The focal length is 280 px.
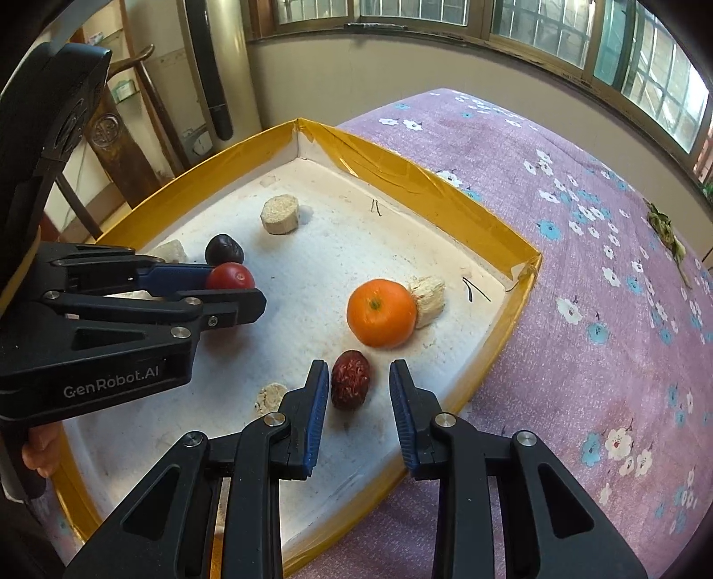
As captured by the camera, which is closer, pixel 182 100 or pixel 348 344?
pixel 348 344

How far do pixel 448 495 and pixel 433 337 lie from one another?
10.4 cm

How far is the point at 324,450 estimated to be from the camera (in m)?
0.119

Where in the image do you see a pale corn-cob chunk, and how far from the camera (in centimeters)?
(427,295), 13.8 centimeters

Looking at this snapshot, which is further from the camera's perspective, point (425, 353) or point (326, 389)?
point (425, 353)

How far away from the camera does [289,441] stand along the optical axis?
72 millimetres

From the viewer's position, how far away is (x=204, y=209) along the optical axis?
0.649 ft

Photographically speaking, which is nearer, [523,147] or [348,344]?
[348,344]

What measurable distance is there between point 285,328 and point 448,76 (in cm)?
121.4

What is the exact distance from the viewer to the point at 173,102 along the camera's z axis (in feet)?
3.665

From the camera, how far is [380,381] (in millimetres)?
137

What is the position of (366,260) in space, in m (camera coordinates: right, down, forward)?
(0.008, -0.024, 0.175)

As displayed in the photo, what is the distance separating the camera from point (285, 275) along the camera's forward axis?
0.169 metres

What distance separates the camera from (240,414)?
125 mm

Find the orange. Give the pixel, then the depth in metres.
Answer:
[381, 312], 0.126 metres

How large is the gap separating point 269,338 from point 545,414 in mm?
169

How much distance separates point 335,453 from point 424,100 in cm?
48.5

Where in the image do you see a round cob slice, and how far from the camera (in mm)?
[279,215], 175 mm

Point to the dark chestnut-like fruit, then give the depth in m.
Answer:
(223, 249), 0.154 m

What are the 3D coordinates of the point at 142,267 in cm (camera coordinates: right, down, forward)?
(-11.4, -1.6, 11.5)

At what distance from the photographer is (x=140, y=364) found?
5.8 centimetres

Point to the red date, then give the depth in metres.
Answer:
[350,379], 0.122 metres
